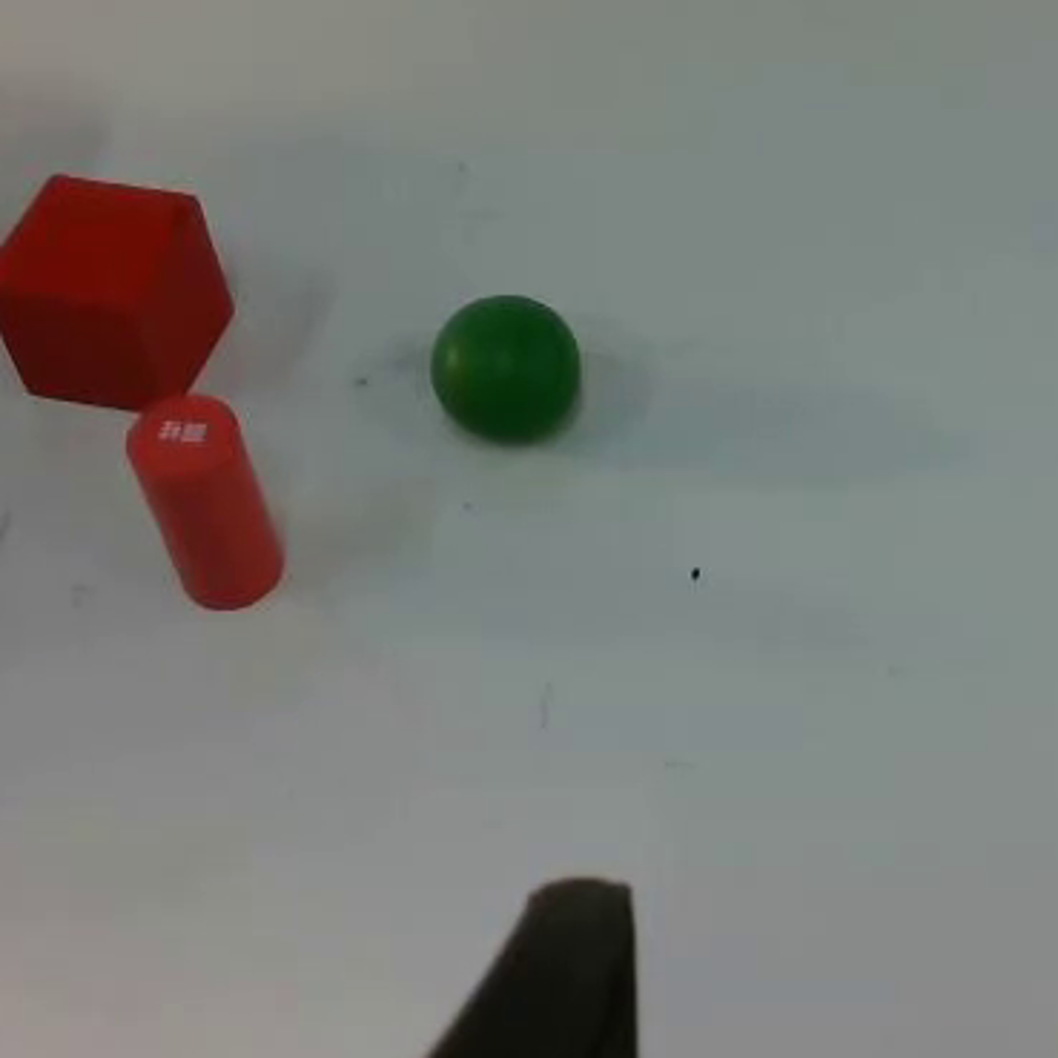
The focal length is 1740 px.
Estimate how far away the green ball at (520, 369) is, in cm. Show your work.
True size ≈ 4.3 cm
Opposite edges: (431, 369), (580, 369)
Apparent size = 580 - 431 = 149 px
Distance = focal length * true size / apparent size = 1740 * 4.3 / 149 = 50.2 cm
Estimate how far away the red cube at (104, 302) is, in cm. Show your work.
True size ≈ 6.7 cm
Opposite edges: (89, 403), (122, 185)
Apparent size = sqrt((122 - 89)^2 + (403 - 185)^2) = 220 px
Distance = focal length * true size / apparent size = 1740 * 6.7 / 220 = 53.0 cm
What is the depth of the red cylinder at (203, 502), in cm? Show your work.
True size ≈ 2.7 cm
Opposite edges: (159, 522), (257, 480)
Apparent size = sqrt((257 - 159)^2 + (522 - 480)^2) = 107 px
Distance = focal length * true size / apparent size = 1740 * 2.7 / 107 = 43.9 cm
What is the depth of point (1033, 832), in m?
0.441
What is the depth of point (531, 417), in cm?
51.0
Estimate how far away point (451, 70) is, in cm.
65.2
